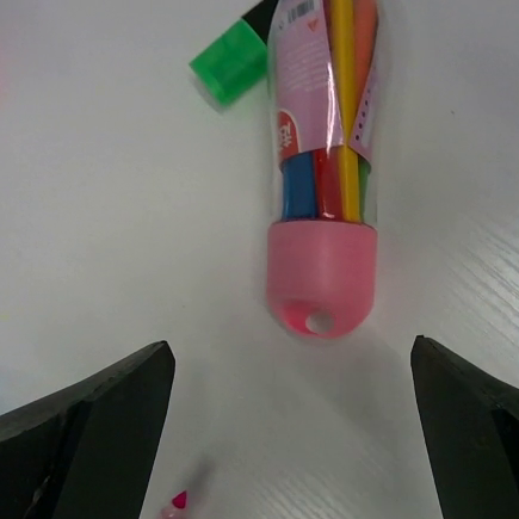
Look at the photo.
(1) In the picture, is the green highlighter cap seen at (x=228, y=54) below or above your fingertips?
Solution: The green highlighter cap seen at (x=228, y=54) appears above the fingertips in the picture.
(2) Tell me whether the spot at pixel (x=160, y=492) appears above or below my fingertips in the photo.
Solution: The spot at pixel (x=160, y=492) appears below the fingertips in the photo.
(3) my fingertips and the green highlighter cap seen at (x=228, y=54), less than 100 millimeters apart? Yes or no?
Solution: No
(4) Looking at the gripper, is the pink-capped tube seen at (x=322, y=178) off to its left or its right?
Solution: Right, no doubt.
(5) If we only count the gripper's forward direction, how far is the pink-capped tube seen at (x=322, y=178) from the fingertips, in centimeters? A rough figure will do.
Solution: About 5 centimeters.
